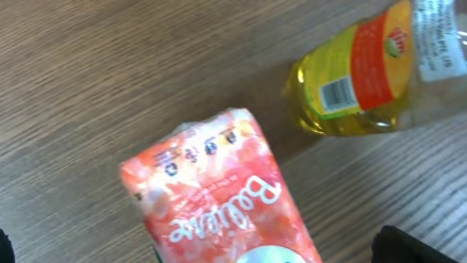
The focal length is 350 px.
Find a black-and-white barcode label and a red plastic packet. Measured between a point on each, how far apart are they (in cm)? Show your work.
Black-and-white barcode label: pixel (439, 53), depth: about 12.3 cm
Red plastic packet: pixel (205, 184), depth: about 12.4 cm
Difference in the image plane: about 9.6 cm
Depth difference = 12.4 - 12.3 = 0.1 cm
Distance = sqrt(difference in the image plane^2 + depth difference^2) = sqrt(9.6^2 + 0.1^2) = 9.6 cm
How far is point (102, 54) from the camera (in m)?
0.235
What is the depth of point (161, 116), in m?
0.235
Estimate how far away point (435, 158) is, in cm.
25.8
